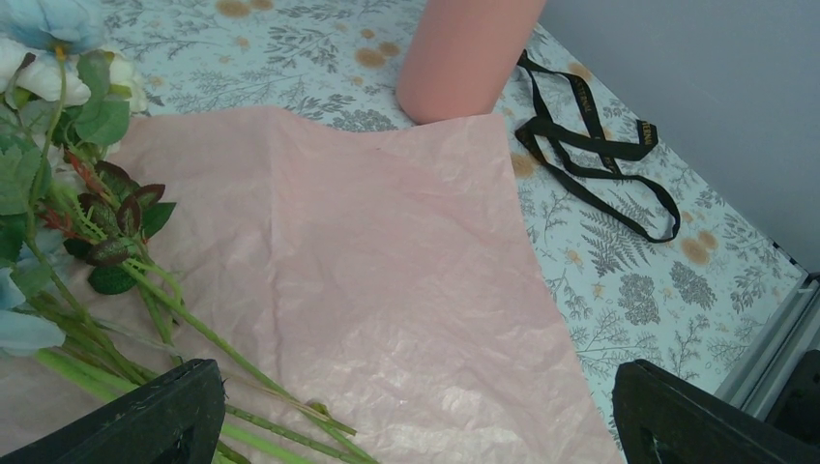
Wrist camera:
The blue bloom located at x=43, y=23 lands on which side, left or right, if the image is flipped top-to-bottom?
Left.
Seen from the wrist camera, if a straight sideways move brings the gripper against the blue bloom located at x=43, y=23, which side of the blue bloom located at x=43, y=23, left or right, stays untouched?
Left.
